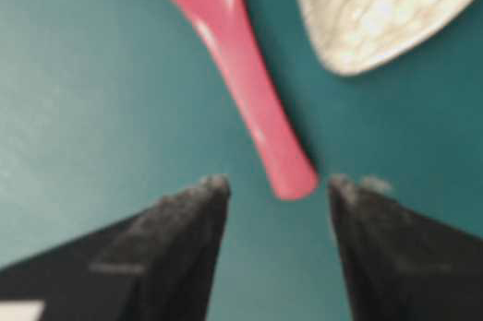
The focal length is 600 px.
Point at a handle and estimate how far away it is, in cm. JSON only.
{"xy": [292, 176], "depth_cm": 22.0}
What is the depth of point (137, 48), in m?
0.196
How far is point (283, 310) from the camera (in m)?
0.268
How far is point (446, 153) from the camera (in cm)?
23.8
